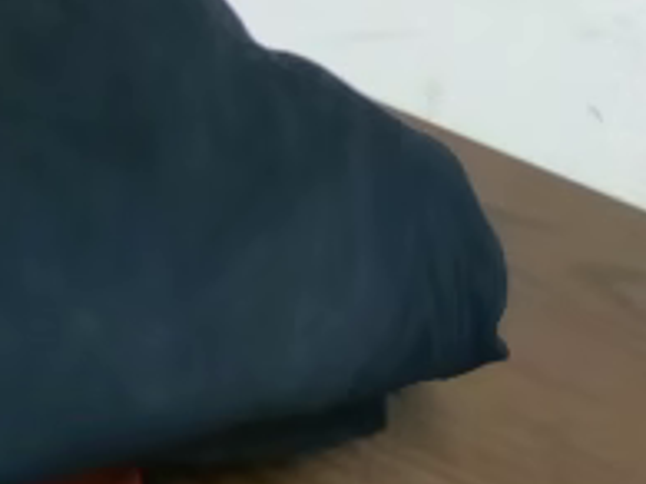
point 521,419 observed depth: 40.9 cm
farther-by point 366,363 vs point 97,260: 4.6 cm
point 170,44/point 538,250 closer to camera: point 170,44
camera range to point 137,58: 25.3 cm
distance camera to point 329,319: 24.0 cm
